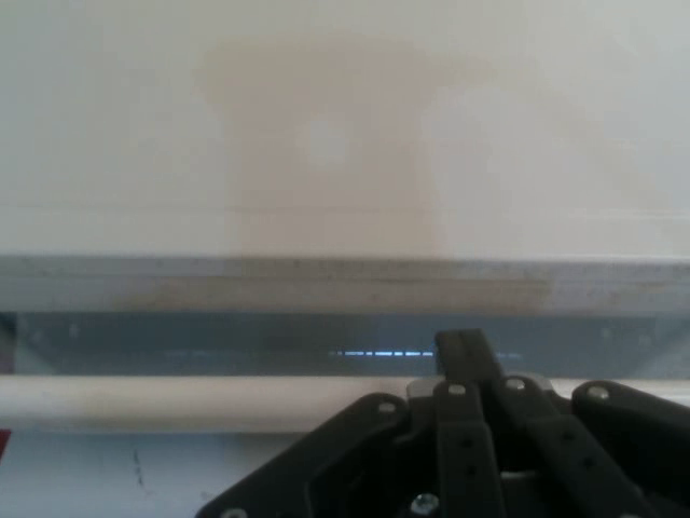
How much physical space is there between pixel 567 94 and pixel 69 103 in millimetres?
215

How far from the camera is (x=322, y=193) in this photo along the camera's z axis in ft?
0.863

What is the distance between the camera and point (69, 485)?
0.489m

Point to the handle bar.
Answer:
[162, 400]

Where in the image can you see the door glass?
[217,346]

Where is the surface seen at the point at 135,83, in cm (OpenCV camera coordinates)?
(-9.1, -7.6, 28.6)

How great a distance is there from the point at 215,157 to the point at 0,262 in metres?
0.090

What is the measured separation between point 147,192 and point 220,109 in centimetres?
5.0

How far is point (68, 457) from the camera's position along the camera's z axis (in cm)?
49.8

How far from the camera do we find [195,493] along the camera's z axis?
48.9cm

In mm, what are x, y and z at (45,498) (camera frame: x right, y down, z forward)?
(-221, 177, 484)

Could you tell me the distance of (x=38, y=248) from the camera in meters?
0.248

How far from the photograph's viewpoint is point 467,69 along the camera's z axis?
29.4cm

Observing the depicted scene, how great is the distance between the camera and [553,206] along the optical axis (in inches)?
10.27

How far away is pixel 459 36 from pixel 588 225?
109 millimetres

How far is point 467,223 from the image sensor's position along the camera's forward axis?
25.7cm
